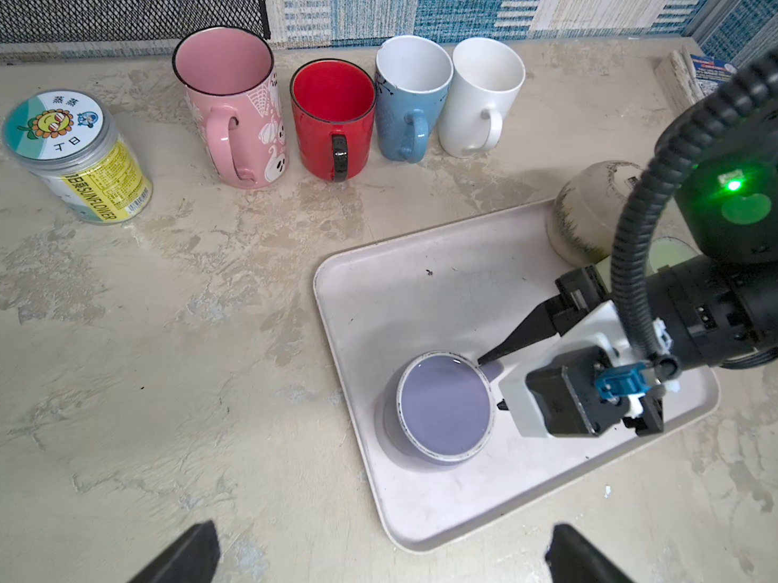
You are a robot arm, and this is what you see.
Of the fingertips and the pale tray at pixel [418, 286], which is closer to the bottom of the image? the fingertips
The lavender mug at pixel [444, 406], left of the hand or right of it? right
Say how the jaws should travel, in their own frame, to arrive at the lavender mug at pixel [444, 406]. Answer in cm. 4.7 to the right, 8.7 down and 13.7 forward
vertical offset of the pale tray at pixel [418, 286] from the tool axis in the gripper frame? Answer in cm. 6.6 down
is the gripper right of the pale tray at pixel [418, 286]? no
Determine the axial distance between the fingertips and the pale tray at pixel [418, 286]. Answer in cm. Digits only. 29.2
